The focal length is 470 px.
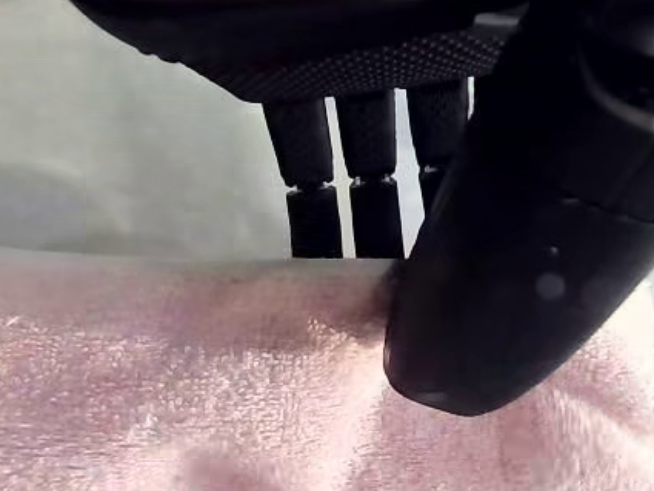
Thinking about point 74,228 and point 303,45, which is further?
point 74,228

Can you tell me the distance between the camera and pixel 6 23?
0.766 ft

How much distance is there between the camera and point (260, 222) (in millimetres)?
213

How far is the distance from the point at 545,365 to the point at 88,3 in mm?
78

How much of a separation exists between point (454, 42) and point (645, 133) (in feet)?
0.103

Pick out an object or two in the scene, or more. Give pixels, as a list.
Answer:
- towel (120,422)

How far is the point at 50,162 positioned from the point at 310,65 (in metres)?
0.184

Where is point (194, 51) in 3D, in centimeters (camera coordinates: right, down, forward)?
(-1.7, -2.6, 6.7)

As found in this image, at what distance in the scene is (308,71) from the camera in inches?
3.02

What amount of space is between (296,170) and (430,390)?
6.2cm

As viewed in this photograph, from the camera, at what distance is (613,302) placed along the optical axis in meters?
0.057

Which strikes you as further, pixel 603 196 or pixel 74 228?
pixel 74 228

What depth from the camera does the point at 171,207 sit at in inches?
8.50

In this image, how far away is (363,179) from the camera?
118 millimetres

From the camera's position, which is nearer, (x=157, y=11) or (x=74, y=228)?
(x=157, y=11)

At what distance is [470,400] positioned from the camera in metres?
0.079

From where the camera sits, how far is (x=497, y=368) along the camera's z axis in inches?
2.77

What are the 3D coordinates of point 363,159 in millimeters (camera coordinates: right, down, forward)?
(10, -22, 119)
